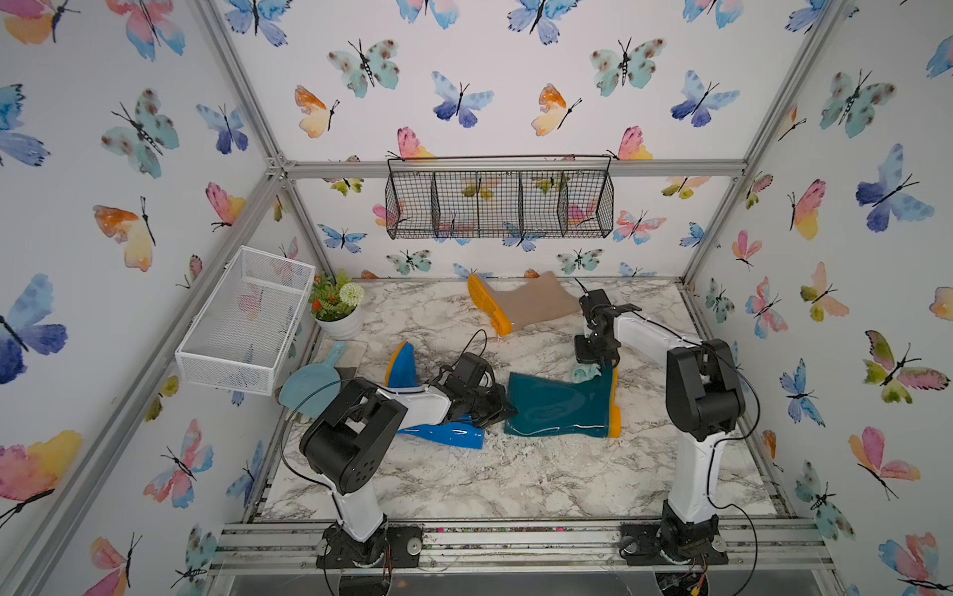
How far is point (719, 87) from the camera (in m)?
0.828
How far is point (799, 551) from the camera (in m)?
0.752
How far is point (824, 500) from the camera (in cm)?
75.9
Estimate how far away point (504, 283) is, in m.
1.231
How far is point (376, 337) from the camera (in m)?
1.092
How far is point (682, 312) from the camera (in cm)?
115.7
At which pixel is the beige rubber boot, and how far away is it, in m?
(508, 312), 1.071 m
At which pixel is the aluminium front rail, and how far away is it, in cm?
(254, 548), 76.3 cm
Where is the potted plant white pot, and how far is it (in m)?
(347, 326), 1.020 m
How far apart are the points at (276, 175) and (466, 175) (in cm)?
46.7
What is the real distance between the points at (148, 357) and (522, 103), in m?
0.865
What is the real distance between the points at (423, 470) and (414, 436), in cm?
8.1
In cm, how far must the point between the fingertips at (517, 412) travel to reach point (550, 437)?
9.8
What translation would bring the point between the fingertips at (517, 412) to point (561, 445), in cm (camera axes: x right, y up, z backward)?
10.4, -7.3, 1.8
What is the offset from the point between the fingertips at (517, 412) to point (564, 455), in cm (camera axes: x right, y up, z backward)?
10.7, -9.2, 3.2
